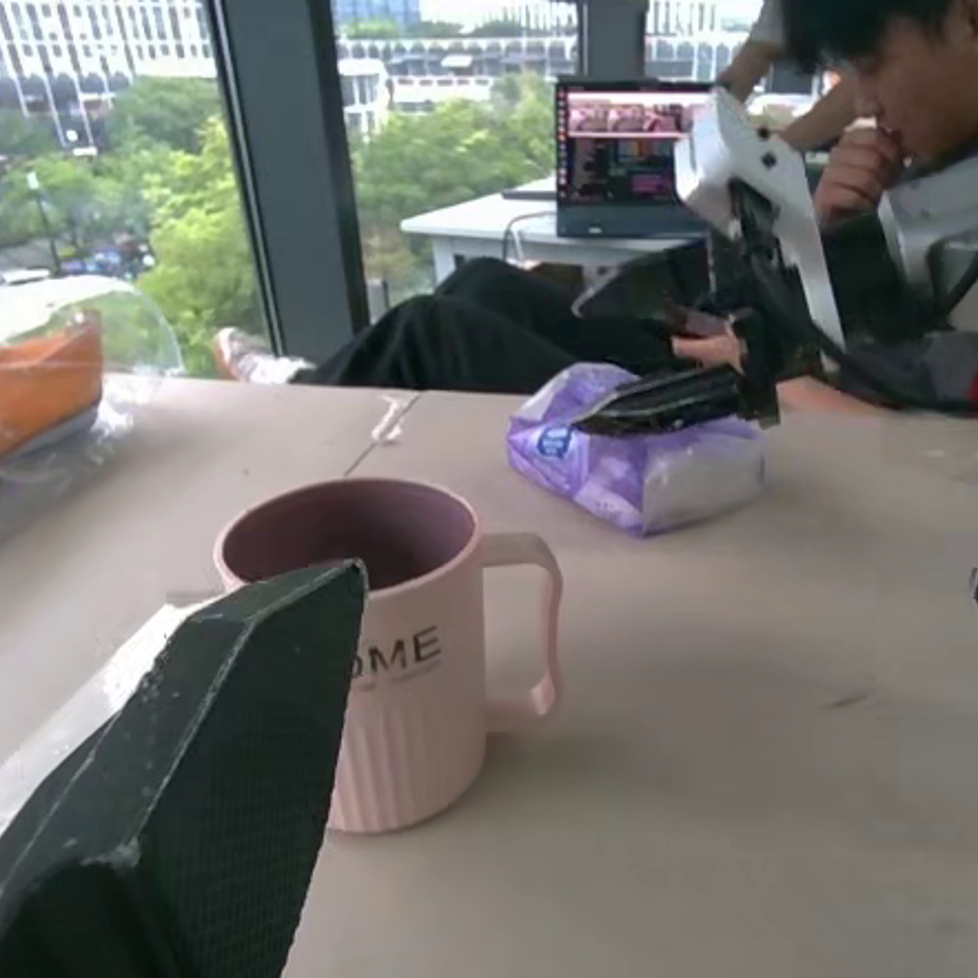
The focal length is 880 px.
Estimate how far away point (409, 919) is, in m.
0.26
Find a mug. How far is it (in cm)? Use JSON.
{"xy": [422, 715], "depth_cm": 28.0}
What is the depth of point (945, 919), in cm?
26.5
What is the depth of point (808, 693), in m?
0.35
